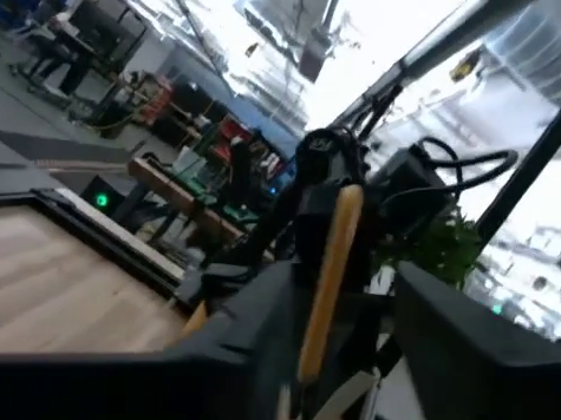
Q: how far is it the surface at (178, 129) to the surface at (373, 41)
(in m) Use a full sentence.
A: The 3D distance between the surface at (178, 129) and the surface at (373, 41) comes to 2.90 meters.
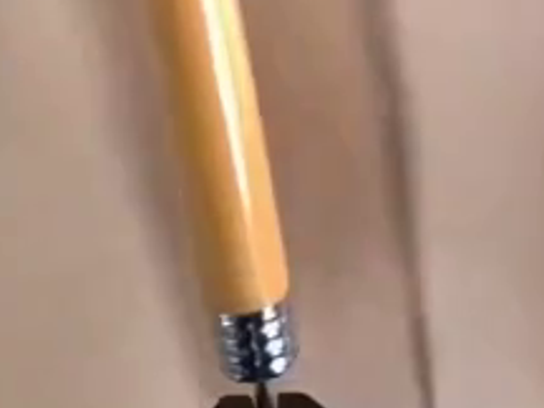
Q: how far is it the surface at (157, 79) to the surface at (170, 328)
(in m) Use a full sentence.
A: The 3D distance between the surface at (157, 79) and the surface at (170, 328) comes to 0.05 meters.
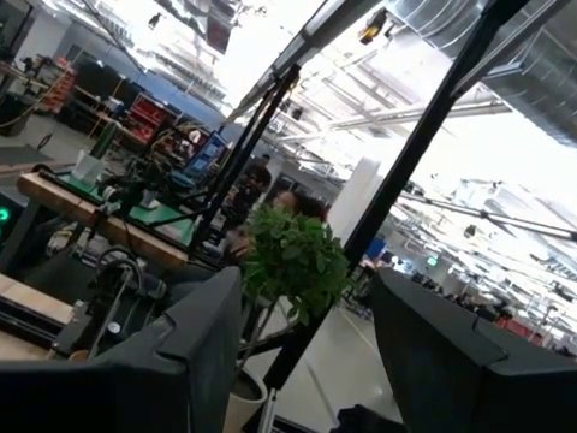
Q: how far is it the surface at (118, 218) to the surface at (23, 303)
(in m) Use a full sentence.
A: The 3D distance between the surface at (118, 218) and the surface at (23, 303) comes to 1.03 meters.
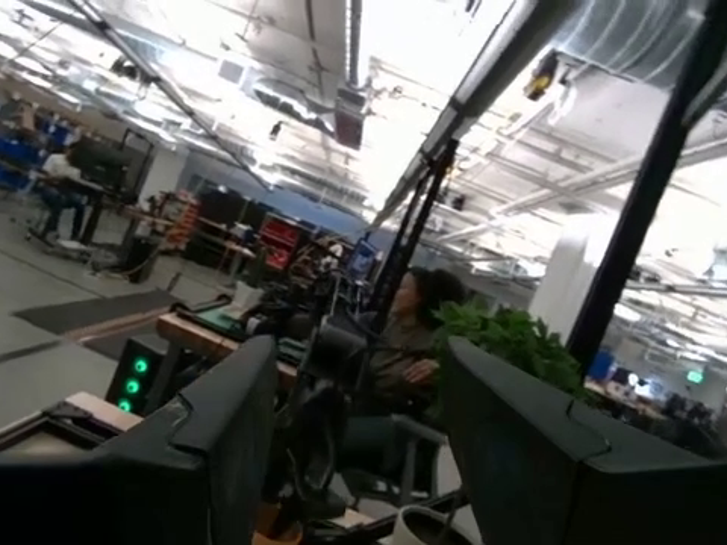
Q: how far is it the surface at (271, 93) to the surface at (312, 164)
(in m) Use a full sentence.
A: The 3D distance between the surface at (271, 93) and the surface at (312, 164) comes to 0.92 meters.
